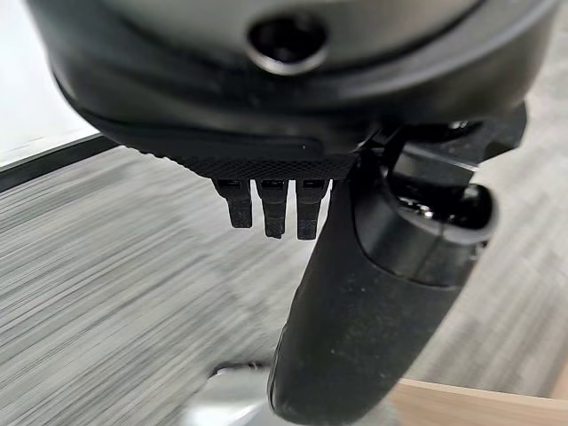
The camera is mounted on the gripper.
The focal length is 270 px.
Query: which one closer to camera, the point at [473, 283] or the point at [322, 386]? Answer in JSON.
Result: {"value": "point at [322, 386]"}
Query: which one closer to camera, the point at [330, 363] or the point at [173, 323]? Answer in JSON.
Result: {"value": "point at [330, 363]"}
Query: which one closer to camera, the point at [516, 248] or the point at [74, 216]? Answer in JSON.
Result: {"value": "point at [74, 216]"}
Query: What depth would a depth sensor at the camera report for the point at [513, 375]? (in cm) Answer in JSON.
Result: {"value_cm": 70.8}
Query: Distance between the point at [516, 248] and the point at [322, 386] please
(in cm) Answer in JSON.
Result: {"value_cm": 109.3}
